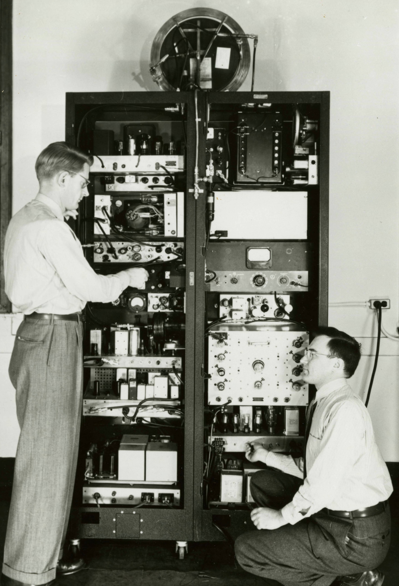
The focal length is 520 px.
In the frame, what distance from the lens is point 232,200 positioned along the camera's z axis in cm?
268

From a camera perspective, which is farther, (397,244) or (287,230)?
(397,244)

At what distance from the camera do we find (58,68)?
10.6 feet

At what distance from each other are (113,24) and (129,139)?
37.2 inches

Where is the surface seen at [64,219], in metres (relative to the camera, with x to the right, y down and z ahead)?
(-0.64, -0.35, 2.46)

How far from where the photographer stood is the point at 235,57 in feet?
9.23

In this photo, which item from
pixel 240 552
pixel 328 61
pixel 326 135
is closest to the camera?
pixel 240 552

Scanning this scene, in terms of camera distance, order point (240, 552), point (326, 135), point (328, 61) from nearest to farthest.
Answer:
point (240, 552)
point (326, 135)
point (328, 61)

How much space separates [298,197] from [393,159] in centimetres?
93

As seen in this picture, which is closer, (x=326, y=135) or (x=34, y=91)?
(x=326, y=135)

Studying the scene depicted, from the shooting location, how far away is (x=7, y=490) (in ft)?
10.7

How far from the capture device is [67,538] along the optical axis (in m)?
2.57

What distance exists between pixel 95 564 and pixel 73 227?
1.68 m

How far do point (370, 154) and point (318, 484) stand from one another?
2.11m

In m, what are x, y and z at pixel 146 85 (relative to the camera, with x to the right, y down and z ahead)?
(-0.33, -1.28, 3.22)

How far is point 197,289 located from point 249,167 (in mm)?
732

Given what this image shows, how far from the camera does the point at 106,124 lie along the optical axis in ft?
10.0

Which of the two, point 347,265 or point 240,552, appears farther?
point 347,265

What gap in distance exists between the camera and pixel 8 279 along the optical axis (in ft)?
7.24

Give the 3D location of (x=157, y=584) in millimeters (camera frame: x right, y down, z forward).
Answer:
(-194, 1339, 2349)

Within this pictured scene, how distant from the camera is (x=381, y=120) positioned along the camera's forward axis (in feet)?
10.5

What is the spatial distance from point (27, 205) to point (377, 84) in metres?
2.26

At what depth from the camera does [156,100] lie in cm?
255
